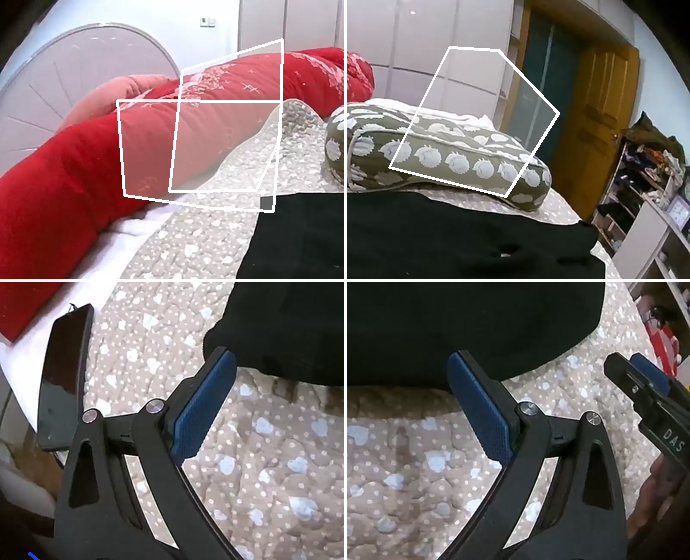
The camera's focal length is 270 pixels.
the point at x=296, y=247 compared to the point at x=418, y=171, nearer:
The point at x=296, y=247.
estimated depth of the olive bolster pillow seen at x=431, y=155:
33.9 cm.
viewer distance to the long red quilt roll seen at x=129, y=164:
25.0 cm.
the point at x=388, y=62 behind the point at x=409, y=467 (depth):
130.1 cm.
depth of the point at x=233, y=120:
37.7 cm.
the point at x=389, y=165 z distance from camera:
34.1 cm.
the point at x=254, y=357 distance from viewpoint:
16.2 cm.
